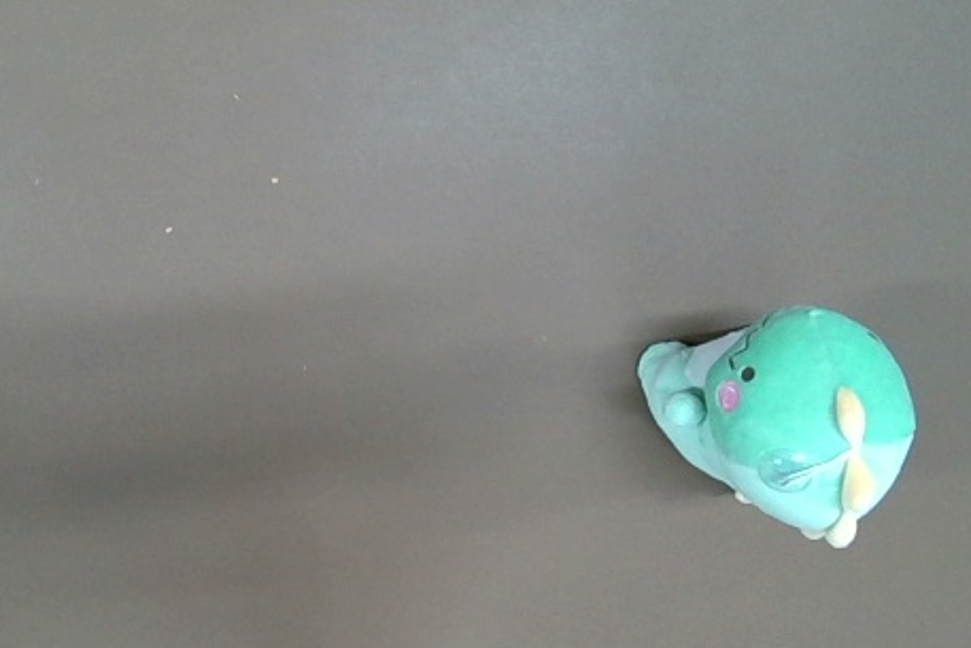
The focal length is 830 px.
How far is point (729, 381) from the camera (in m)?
0.45
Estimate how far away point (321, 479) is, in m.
0.62
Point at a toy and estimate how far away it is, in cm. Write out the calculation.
Pixel: (793, 408)
Edges: (723, 480), (842, 314)
Size in pixels = √((842 - 723)² + (480 - 314)²) = 204 px
Physical size ≈ 11.0 cm
Depth = focal length × physical size / size in pixels = 830 × 11.0 / 204 = 44.8 cm
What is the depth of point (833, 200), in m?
0.56
